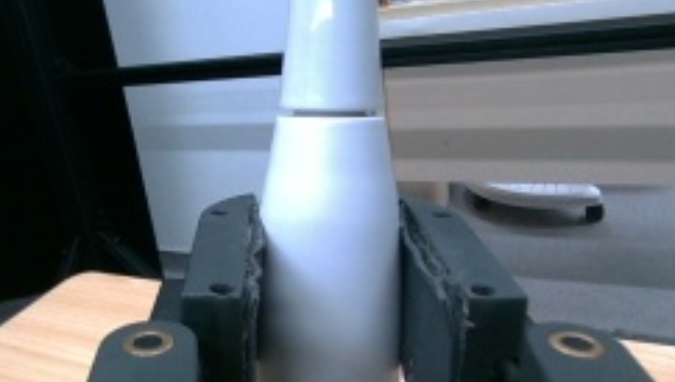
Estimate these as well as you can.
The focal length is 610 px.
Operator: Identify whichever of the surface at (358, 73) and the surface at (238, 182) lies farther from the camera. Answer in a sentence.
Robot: That would be the surface at (238, 182).
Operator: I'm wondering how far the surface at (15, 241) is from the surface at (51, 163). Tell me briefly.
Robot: Around 22cm.
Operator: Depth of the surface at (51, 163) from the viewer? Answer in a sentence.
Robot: The depth is 150cm.
